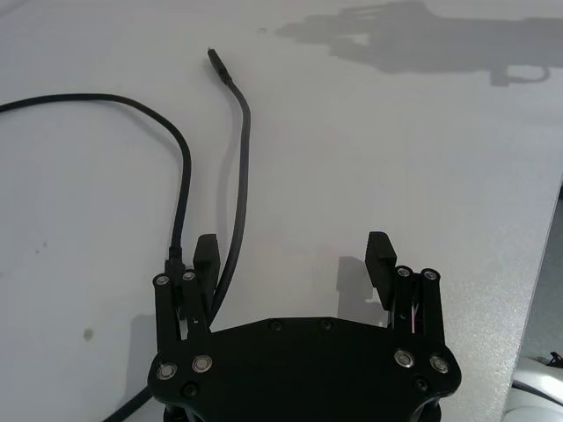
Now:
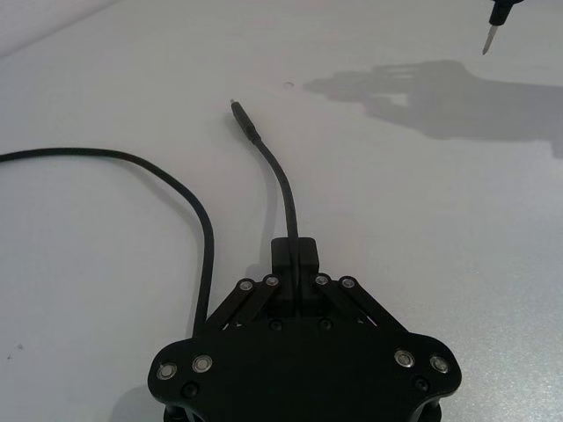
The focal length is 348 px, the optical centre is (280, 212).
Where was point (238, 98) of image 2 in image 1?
[214, 46]
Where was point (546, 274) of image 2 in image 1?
[467, 179]
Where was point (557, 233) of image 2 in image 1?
[482, 147]
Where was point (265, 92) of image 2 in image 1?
[239, 38]
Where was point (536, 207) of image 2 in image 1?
[468, 127]
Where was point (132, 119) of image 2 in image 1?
[120, 68]
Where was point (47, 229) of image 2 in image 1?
[55, 162]
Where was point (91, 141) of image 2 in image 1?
[86, 89]
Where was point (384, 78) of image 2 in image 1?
[350, 20]
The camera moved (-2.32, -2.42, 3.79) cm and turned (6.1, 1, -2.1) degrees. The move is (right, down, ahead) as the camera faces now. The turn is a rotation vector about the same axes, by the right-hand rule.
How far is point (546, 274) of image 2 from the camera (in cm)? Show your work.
Match in image 1: (467, 179)
Lens distortion: small
Corrected for the turn = (467, 179) rotated by (-6.1, -1, 2.1) degrees = (459, 223)
Shift in x = 459 - 546 = -87 px
Pixels from centre = 459 - 280 = 179 px
Depth = (focal length * move right - pixels from centre * move ahead) / shift = (348 * (-2.32) - 179 * 3.79) / (-87) = (-807.36 - 678.41) / (-87) = -1485.77 / (-87) = 17.1 cm
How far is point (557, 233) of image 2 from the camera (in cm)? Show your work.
Match in image 1: (482, 147)
Lens distortion: small
Corrected for the turn = (482, 147) rotated by (-6.1, -1, 2.1) degrees = (473, 192)
Shift in x = 473 - 557 = -84 px
Pixels from centre = 473 - 280 = 193 px
Depth = (focal length * move right - pixels from centre * move ahead) / shift = (348 * (-2.32) - 193 * 3.79) / (-84) = (-807.36 - 731.47) / (-84) = -1538.83 / (-84) = 18.3 cm
